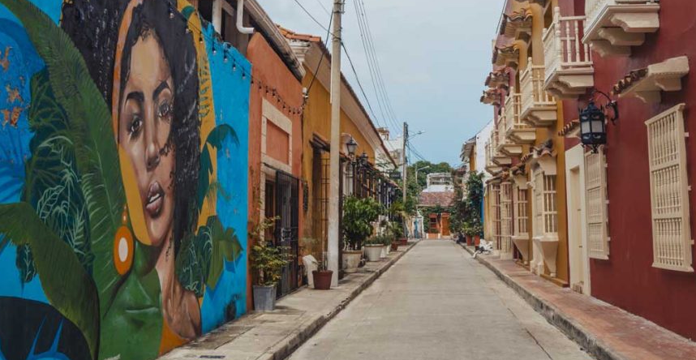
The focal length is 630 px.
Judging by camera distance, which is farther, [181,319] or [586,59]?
[586,59]

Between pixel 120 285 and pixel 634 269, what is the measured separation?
7.12m

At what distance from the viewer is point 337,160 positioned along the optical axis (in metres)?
14.9

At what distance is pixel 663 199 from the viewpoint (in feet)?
25.8

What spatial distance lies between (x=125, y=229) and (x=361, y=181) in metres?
17.6

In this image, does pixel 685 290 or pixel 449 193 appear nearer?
pixel 685 290

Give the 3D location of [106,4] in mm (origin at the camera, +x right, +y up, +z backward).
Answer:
(-2138, 1558, -5783)

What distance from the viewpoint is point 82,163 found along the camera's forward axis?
527 centimetres

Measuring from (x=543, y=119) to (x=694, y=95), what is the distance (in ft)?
27.1

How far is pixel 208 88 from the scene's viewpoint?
833 cm

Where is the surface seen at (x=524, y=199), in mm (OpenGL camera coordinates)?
(5735, -647, -20212)

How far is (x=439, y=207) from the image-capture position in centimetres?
6657

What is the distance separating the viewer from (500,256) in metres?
25.7

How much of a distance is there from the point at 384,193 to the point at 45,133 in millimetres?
26649

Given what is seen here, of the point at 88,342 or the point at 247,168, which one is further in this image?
the point at 247,168

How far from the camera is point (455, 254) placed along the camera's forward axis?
33.0 m

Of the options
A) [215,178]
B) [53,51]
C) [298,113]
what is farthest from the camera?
[298,113]

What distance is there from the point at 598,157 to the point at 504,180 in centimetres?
1321

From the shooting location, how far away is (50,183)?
483 centimetres

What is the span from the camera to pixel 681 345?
6.88 m

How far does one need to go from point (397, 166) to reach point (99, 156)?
32766mm

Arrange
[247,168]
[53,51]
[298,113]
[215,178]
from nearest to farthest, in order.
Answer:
1. [53,51]
2. [215,178]
3. [247,168]
4. [298,113]

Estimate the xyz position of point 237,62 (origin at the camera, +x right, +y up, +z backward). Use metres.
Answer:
(-1.64, 1.75, -9.53)
